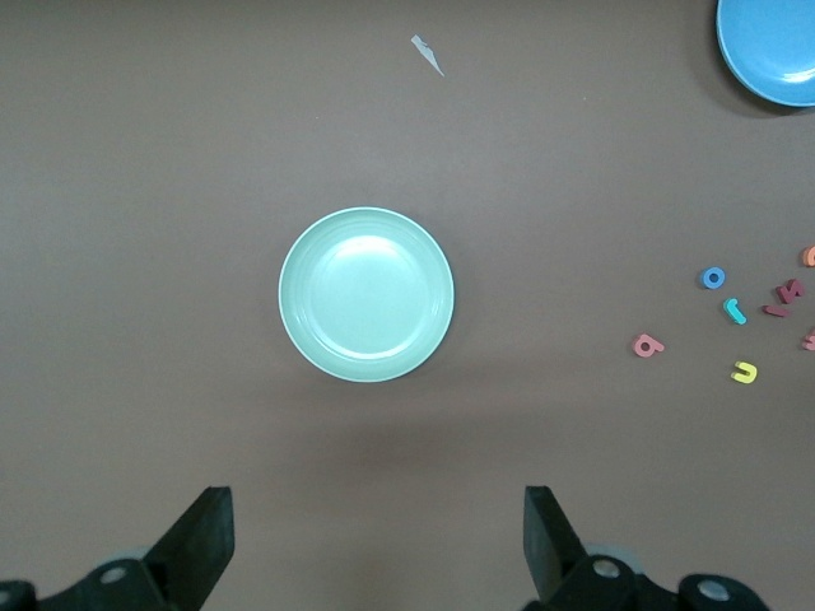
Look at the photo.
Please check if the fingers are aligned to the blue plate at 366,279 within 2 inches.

nope

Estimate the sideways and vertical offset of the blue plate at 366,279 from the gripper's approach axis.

1.7 inches left and 2.5 inches up

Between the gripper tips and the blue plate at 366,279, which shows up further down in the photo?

the gripper tips

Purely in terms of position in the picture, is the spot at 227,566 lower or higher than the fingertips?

lower

